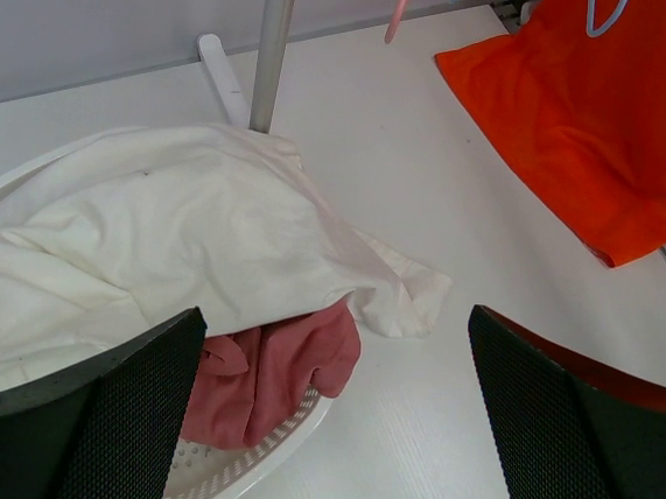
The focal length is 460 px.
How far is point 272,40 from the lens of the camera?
15.97 inches

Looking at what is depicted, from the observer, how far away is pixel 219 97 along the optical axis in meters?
0.587

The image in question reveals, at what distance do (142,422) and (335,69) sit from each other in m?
0.623

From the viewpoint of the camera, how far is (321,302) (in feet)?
1.261

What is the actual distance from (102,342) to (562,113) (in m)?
0.676

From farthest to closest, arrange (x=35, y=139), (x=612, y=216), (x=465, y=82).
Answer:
(x=465, y=82)
(x=612, y=216)
(x=35, y=139)

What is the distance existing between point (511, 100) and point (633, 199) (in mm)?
222

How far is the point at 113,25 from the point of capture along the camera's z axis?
0.546m

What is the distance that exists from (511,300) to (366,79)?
0.361 m

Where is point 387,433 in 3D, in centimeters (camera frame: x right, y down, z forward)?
(5.7, 19.1, 46.6)

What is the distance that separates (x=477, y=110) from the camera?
65.9cm

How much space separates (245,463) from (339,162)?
0.368 meters

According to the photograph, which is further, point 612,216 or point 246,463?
point 612,216

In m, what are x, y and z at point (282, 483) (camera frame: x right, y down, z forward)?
(-0.048, 0.226, 0.433)

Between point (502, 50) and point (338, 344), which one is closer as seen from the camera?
point (338, 344)

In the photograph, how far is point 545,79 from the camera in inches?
27.61

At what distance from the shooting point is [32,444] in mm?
67

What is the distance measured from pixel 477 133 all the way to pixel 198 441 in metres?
0.526

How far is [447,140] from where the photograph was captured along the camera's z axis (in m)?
0.631

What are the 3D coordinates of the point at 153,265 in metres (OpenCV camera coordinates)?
(-0.149, 0.013, 0.378)

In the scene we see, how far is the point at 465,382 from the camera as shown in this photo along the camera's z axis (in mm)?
499

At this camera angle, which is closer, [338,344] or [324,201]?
[338,344]

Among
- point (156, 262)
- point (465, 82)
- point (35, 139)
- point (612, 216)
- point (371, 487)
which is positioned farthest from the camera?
point (465, 82)
